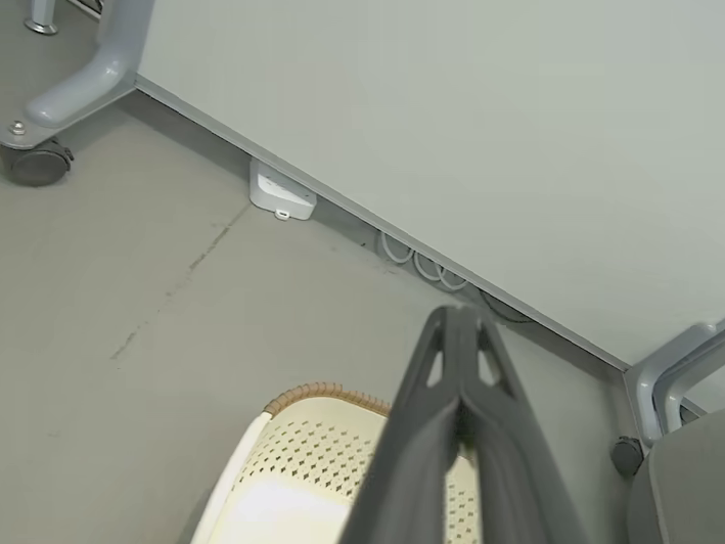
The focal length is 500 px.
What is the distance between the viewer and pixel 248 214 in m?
0.778

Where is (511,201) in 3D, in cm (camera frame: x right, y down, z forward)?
(21.5, -10.3, 70.6)

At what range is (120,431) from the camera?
0.510 metres

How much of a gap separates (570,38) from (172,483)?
2.058 ft

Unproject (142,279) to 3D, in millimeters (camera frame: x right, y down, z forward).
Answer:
(-244, 9, 628)

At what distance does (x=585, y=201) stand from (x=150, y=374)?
0.578m

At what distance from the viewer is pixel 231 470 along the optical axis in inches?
13.52

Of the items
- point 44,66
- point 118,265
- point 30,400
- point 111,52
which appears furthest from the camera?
point 44,66

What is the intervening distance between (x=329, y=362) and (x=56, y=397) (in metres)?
0.281

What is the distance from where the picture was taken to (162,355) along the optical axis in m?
0.579

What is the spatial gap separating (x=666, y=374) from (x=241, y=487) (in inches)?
30.57

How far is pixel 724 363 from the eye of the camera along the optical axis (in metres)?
0.791

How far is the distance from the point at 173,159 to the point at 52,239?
0.219 meters

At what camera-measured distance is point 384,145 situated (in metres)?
0.702

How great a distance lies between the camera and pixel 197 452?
0.525 m

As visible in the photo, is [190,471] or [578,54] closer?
[190,471]

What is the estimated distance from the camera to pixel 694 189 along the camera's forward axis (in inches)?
24.35

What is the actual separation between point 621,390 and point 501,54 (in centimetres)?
71.1

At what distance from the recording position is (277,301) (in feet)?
2.280

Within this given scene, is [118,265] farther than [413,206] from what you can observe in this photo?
No

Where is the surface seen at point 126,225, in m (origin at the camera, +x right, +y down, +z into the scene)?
(-0.276, -0.055, 0.667)

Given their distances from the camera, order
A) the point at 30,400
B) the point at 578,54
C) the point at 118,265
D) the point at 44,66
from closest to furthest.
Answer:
the point at 30,400 < the point at 578,54 < the point at 118,265 < the point at 44,66

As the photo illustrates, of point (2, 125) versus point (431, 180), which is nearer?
point (2, 125)
